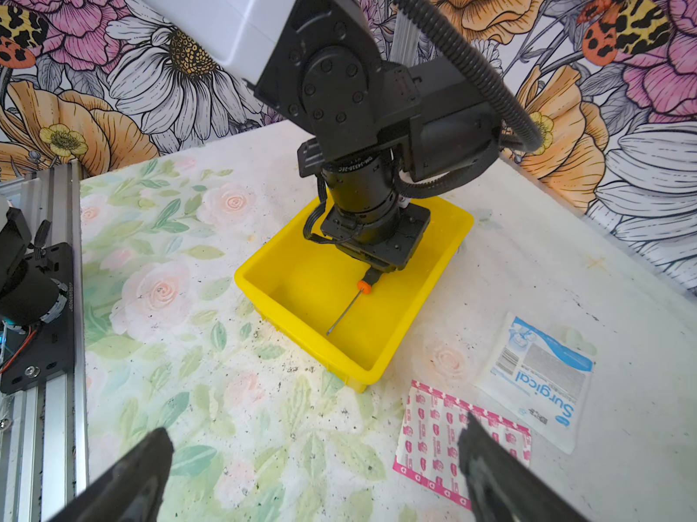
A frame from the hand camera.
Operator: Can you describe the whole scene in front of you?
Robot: I see a work surface with a faded floral print, backed by walls covered in bold flower drawings. Another robot arm extends over a plastic bin near the middle, and a couple of flat packets lie to the right. Metal rails with some black hardware run along the left side, and dark gripper fingers show at the bottom edge.
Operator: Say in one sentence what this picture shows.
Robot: A black robot arm reaches down into a container on a floral-patterned surface, with two flat packets lying nearby.
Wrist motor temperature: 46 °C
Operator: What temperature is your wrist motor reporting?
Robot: 46 °C
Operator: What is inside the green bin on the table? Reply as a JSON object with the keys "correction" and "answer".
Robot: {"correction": "The bin is yellow, not green.", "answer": "A screwdriver is inside it."}
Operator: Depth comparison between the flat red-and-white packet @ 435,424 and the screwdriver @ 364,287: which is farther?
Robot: The screwdriver
